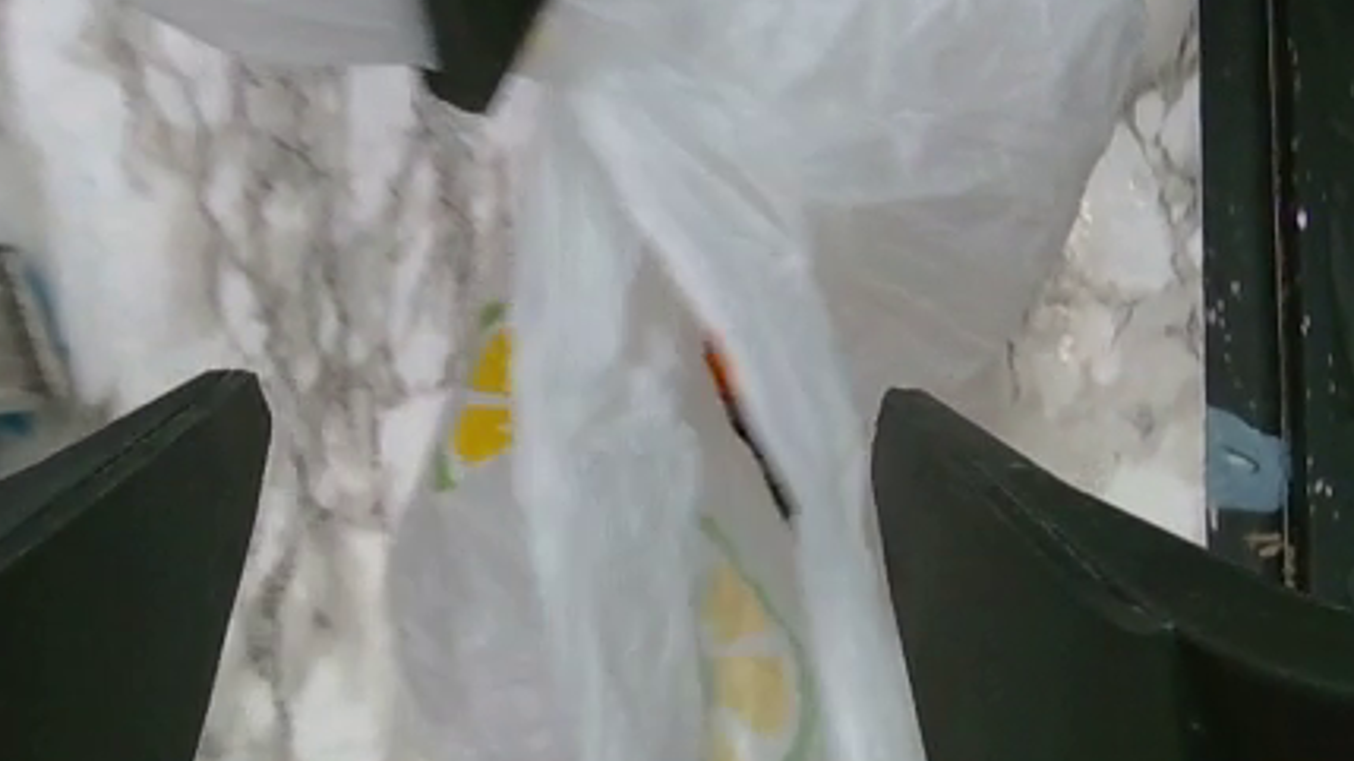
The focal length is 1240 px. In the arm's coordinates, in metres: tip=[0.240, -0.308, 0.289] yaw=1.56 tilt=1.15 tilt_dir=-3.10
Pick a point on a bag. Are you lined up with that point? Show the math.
Bag: pixel (834, 71)
Spot straight below the gripper: (694, 543)
Error right in the image ≈ 0.042 m
Error up in the image ≈ 0.085 m
Image right, in the arm's axes = (cos(yaw), sin(yaw)) = (cos(1.56), sin(1.56)) = (0.011, 1.000)
Image up, in the arm's axes = (-sin(yaw), cos(yaw)) = (-1.000, 0.011)
Move = error right × image right + error up × image up = 0.042 × (0.011, 1.000) + 0.085 × (-1.000, 0.011) = (-0.085, 0.043) m
Target = tip + move = (0.240, -0.308) + (-0.085, 0.043) = (0.155, -0.265) m
Length of the move = √((-0.085)² + 0.043²) = 0.095 m
Lined up (within 0.02 m)? 0.095 ≥ 0.02, so no
